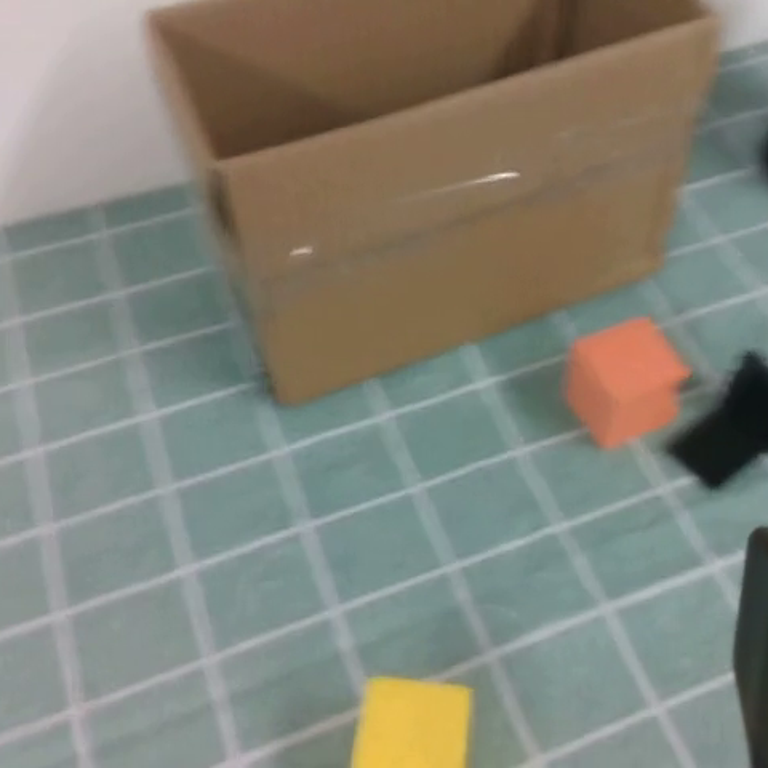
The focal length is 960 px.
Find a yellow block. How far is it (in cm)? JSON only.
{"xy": [412, 725], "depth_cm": 31.3}
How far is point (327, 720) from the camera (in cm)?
35.1
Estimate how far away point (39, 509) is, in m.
0.411
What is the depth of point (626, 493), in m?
0.405
